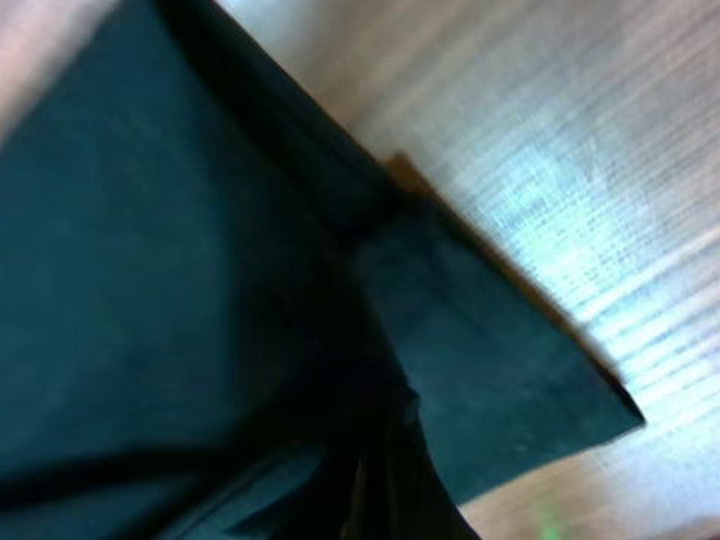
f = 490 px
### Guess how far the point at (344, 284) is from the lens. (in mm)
Around 142 millimetres.

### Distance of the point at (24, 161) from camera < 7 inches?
Yes

